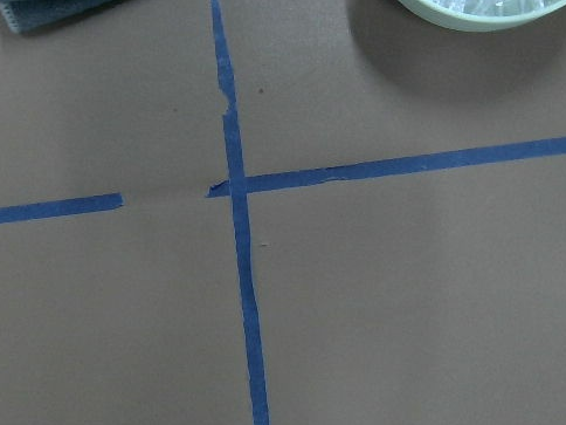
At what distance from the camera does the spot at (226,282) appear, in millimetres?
I'd say 327 mm.
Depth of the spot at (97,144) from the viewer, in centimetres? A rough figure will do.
The spot at (97,144) sits about 34 cm away.
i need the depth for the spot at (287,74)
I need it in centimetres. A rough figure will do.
33 cm, roughly.
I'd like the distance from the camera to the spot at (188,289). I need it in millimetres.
I'd say 328 mm.
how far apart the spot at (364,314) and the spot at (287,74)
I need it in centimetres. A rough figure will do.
Around 15 cm, point to point.
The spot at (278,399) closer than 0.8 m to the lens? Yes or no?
Yes.
